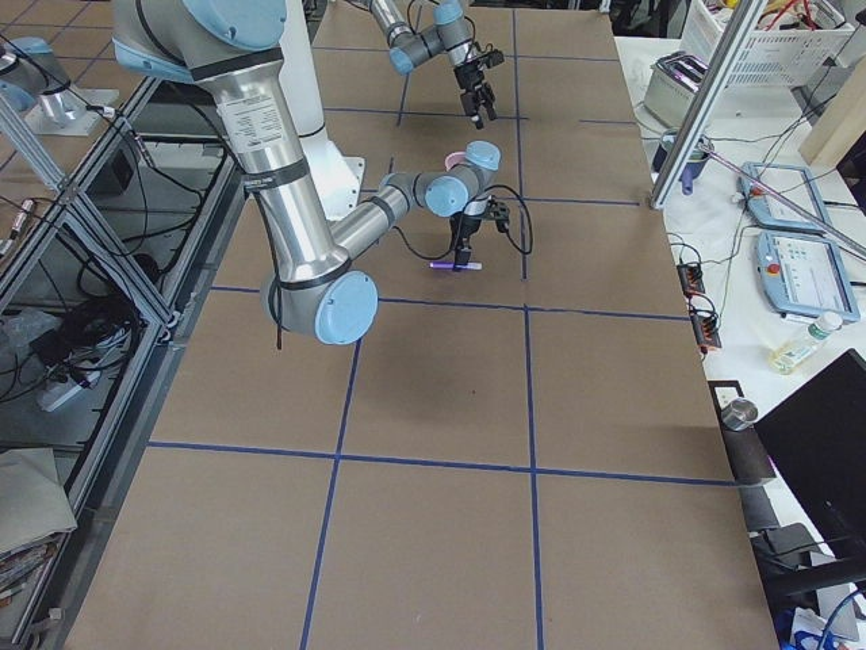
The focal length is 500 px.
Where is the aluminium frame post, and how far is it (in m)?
(701, 125), 1.202 m
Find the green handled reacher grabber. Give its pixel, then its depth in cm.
(800, 209), 144.7 cm
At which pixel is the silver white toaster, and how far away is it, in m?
(675, 79), 1.772 m
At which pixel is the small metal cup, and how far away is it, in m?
(739, 415), 1.089 m
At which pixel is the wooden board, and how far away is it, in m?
(840, 122), 1.594 m
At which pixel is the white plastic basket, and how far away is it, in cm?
(792, 42), 184.4 cm
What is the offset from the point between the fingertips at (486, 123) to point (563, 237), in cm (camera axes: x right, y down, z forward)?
20.9, 33.3, -4.6
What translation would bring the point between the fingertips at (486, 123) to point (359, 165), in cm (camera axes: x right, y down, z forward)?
-37.9, 8.9, 10.4
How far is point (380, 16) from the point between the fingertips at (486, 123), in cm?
45.9
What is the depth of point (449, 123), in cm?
169.0
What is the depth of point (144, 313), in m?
2.037
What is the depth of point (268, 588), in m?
0.888
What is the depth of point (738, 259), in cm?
147.6
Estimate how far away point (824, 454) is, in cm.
84.2
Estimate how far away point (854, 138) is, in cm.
165.3
